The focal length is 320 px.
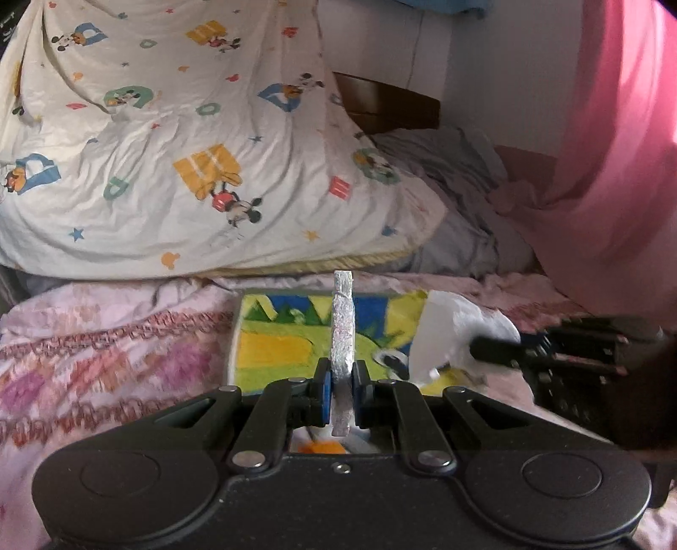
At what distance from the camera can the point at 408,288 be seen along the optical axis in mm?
637

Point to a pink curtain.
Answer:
[613,148]

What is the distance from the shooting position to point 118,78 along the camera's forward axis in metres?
0.499

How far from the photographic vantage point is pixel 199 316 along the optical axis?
0.503 meters

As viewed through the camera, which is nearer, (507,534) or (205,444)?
(507,534)

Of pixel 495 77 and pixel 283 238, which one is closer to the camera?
pixel 283 238

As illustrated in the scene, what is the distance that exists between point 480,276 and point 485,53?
1128 millimetres

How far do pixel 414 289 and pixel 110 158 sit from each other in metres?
0.658

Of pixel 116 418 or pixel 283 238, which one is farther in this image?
pixel 283 238

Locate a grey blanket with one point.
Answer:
[457,203]

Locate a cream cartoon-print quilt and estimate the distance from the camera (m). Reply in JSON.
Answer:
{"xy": [191, 148], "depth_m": 0.489}

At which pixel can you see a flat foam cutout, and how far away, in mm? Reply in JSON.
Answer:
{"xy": [343, 338], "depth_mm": 138}

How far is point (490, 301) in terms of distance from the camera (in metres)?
0.682

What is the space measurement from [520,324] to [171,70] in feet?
3.447

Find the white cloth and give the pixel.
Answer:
(457, 334)

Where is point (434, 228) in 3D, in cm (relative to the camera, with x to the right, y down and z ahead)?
(20.3, -14.0, 67.3)

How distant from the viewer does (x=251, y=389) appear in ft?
1.300

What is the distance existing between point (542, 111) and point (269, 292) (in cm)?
116.2

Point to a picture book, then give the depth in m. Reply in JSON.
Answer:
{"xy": [288, 338], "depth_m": 0.503}

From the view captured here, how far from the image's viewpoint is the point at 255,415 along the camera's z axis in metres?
0.078

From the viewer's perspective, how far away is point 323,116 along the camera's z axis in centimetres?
65.5

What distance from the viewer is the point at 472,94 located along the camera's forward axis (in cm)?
116.9

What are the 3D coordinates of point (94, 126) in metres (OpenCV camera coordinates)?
(-0.526, -0.351, 0.444)
